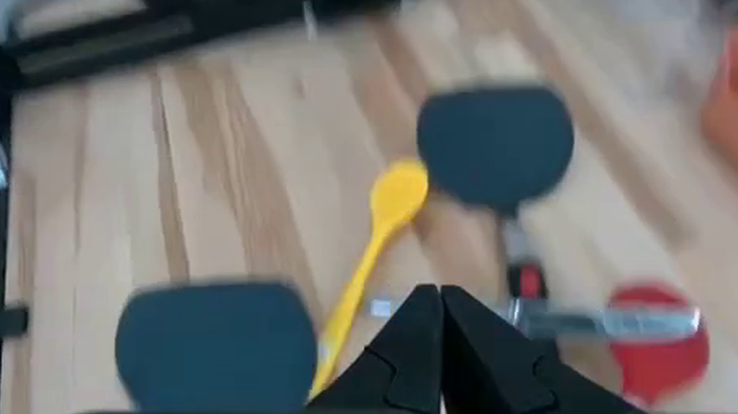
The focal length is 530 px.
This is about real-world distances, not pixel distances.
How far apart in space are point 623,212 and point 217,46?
42.7cm

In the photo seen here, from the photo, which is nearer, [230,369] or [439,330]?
[439,330]

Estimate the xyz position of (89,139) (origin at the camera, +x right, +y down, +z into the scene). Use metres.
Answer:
(-0.259, -0.062, 0.502)

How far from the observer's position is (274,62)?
0.541 meters

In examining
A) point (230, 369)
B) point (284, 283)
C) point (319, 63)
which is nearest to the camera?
point (230, 369)

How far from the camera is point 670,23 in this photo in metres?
0.530

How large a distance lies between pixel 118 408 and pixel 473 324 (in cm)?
35.7

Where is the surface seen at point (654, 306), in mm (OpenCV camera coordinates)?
(190, 66, 342)

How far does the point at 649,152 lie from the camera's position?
0.445 metres

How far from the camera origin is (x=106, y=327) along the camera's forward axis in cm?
39.7

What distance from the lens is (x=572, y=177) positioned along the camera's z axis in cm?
43.8

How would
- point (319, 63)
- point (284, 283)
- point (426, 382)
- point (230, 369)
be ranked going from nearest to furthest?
point (426, 382) < point (230, 369) < point (284, 283) < point (319, 63)

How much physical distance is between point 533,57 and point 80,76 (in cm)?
45.6

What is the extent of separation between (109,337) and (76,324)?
0.030 meters

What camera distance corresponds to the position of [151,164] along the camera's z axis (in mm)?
480

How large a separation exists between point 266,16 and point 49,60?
8.67 inches

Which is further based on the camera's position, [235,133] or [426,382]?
[235,133]

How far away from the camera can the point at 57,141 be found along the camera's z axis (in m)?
0.505

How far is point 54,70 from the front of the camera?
21.24 inches

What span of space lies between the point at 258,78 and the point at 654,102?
0.377 m

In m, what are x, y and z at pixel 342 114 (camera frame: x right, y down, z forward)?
(-0.024, -0.086, 0.496)

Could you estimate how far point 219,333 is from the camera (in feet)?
1.257
